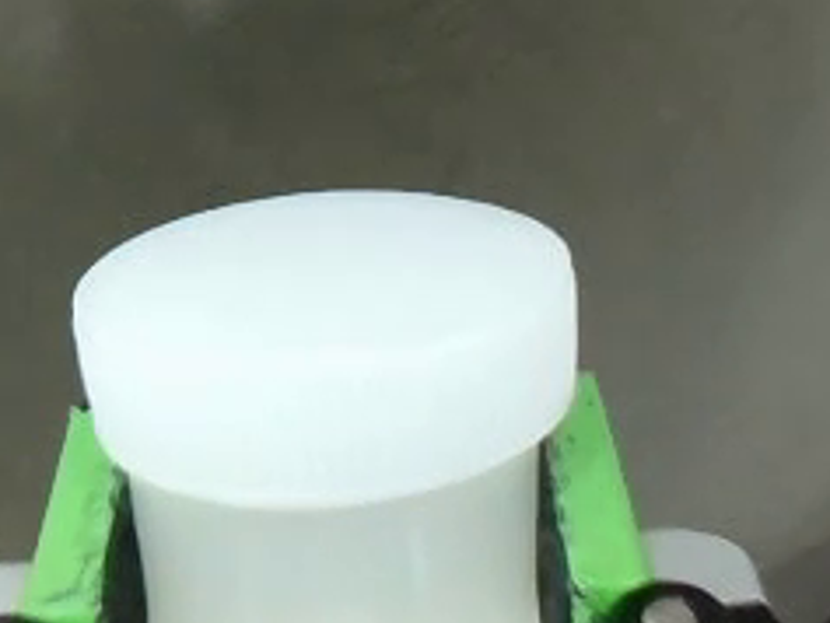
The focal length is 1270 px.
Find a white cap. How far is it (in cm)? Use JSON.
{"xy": [344, 348], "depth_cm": 11.1}
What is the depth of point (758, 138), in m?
0.252
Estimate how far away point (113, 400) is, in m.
0.120
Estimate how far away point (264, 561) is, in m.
0.117
